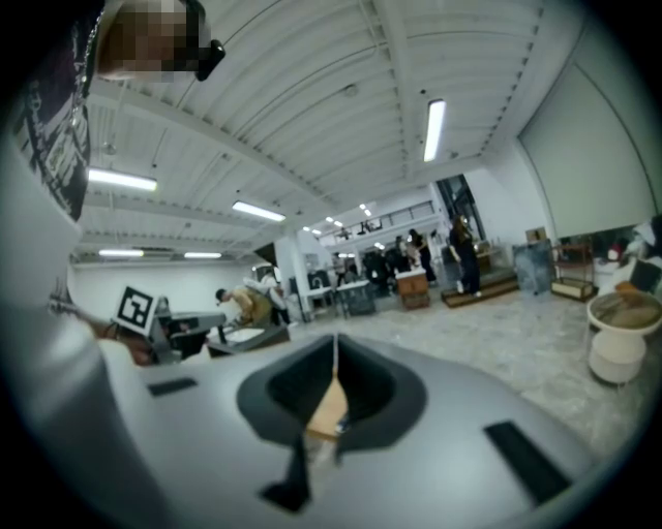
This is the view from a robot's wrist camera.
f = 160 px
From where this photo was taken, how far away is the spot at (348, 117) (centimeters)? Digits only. 147.8
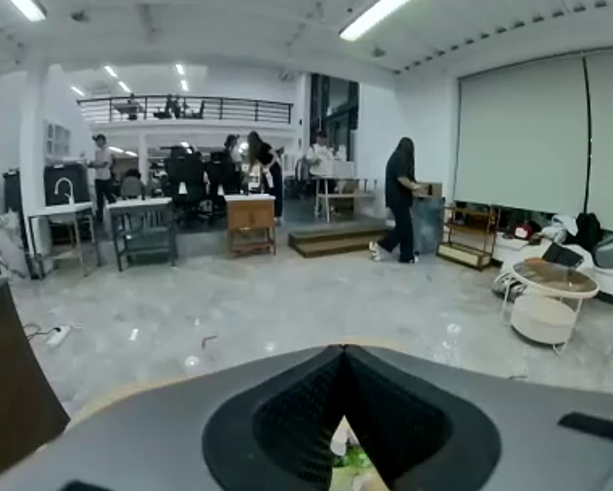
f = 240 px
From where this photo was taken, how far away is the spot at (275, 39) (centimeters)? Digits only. 262.3
